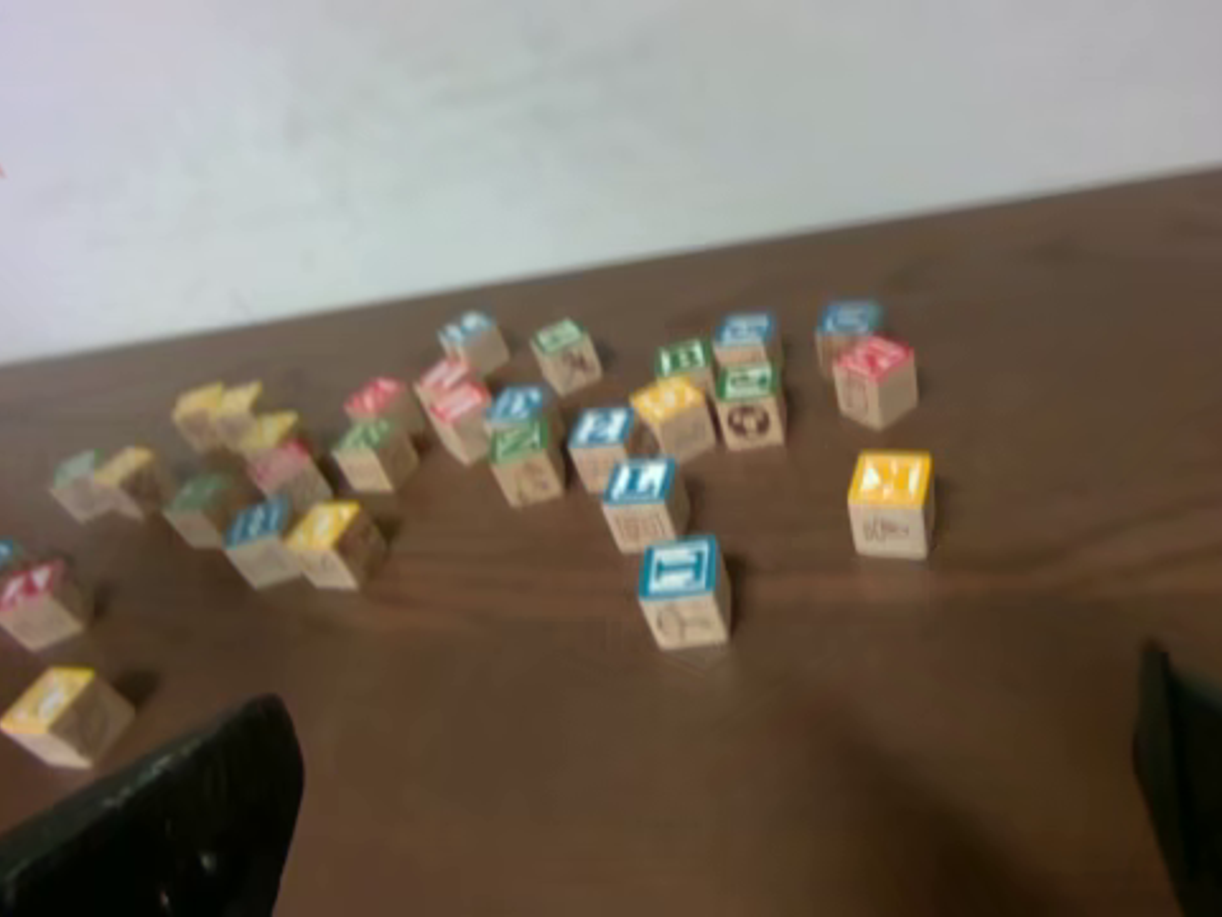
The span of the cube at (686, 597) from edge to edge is 3cm.
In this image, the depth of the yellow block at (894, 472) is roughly 34cm.
